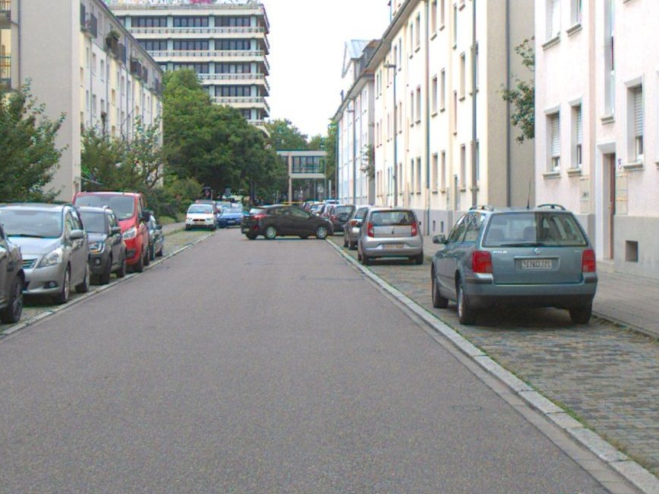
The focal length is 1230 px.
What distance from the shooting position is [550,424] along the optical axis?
8765 mm

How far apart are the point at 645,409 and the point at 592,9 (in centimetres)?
1845

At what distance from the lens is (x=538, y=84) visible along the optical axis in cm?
3154

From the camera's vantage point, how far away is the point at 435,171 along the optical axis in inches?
2060

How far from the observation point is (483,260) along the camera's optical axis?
50.4ft

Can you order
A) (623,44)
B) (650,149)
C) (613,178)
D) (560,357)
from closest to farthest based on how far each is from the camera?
(560,357)
(650,149)
(623,44)
(613,178)

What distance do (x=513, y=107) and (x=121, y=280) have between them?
15.8m

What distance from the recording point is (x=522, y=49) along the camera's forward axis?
38339 millimetres

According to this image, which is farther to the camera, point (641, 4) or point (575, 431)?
point (641, 4)

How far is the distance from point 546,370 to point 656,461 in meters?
4.08

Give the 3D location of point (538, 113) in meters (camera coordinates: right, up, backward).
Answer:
(5.38, 3.28, -31.66)

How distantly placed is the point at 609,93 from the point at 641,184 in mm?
3585

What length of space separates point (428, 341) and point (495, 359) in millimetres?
1700

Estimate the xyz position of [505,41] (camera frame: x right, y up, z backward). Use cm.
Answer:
(549, 612, -3833)

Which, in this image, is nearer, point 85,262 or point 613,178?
point 85,262

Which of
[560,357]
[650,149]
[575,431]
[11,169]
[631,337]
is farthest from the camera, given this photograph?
[11,169]

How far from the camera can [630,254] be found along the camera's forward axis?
23600 millimetres

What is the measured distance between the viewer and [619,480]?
7.06 meters

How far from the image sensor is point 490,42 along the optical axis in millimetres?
38304

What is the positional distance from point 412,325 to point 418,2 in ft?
133

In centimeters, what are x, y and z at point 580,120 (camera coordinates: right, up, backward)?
(553, 267, -2705)

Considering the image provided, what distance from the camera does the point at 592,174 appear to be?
26.5 m

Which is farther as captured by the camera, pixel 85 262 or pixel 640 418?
pixel 85 262
